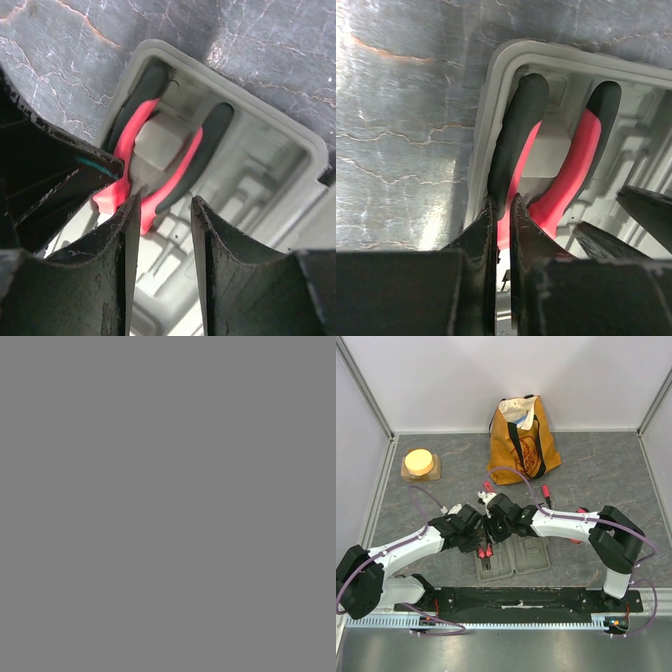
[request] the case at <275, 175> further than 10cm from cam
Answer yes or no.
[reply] Yes
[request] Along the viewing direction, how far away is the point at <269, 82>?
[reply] Roughly 16cm
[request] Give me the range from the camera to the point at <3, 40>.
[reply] Roughly 21cm
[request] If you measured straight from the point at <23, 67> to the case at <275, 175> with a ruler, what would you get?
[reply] Roughly 20cm
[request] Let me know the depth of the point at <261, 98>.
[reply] Roughly 16cm
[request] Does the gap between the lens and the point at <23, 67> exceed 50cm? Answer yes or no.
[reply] No
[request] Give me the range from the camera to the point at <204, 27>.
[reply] Roughly 16cm
